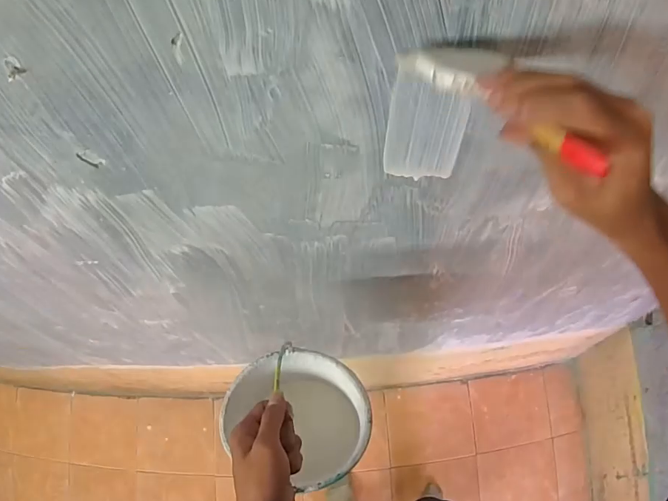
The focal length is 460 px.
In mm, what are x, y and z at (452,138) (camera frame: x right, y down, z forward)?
(112, -103, 407)

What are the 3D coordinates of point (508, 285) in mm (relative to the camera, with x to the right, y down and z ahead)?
(309, 64, 767)

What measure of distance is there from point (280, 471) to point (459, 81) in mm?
348

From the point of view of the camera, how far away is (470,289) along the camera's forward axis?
2.523ft

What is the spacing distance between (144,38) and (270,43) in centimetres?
9.1

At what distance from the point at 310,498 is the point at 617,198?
55.12 inches

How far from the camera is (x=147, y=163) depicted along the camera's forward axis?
1.320 ft

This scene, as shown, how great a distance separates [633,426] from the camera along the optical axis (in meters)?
1.15

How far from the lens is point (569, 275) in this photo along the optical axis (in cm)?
77.0

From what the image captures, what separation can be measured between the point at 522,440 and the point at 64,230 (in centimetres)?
154.9

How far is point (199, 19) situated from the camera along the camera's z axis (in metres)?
0.27

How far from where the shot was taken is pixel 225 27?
0.920 ft

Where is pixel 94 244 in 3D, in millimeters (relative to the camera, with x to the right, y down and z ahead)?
(-307, -6, 528)

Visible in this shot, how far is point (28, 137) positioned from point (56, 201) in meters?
0.11

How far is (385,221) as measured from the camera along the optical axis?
0.54 m

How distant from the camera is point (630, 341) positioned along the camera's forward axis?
1.22m

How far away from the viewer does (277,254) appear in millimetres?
593

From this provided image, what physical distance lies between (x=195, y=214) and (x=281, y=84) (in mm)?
211
